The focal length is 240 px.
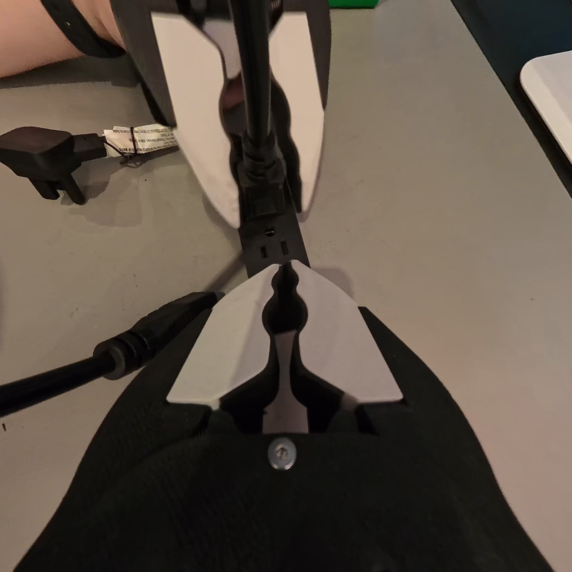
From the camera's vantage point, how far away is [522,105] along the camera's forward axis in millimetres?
207

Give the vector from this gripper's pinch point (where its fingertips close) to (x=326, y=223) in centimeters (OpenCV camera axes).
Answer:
(3.1, -4.0, 3.3)

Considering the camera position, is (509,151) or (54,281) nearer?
(54,281)

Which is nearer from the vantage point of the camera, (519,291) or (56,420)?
(56,420)

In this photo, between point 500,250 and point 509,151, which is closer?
point 500,250

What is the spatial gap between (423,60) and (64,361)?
0.373 meters

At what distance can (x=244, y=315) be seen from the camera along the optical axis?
0.095m

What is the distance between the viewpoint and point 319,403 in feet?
0.230

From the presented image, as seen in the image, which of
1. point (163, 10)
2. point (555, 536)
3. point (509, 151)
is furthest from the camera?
point (509, 151)

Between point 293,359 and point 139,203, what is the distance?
175 mm

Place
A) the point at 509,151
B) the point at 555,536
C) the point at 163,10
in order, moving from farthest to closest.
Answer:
the point at 509,151
the point at 555,536
the point at 163,10

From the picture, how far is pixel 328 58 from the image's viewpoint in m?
0.127

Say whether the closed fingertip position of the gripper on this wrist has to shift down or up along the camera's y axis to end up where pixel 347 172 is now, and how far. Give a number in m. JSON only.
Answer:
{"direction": "up", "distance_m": 0.084}

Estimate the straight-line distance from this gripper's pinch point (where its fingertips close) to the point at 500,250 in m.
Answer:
0.161

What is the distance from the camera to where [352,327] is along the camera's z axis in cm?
8.9

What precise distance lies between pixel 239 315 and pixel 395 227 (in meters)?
0.141

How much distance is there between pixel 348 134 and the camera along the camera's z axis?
19.8 cm

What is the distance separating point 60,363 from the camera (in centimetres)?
15.2

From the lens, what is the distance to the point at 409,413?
2.42 inches

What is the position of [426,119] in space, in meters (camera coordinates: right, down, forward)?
(0.119, -0.140, 0.202)

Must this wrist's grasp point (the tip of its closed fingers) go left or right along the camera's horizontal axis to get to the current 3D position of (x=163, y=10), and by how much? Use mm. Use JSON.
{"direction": "left", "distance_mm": 51}

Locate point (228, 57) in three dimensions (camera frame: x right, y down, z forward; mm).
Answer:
(-33, -130, 136)

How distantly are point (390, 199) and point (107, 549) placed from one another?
0.693 feet

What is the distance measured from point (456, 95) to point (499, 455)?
0.275 meters

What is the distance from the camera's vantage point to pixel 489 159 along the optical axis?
0.193 meters

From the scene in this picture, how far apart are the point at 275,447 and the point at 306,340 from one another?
0.036 m

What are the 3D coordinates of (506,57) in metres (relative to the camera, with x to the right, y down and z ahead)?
(0.203, -0.210, 0.221)
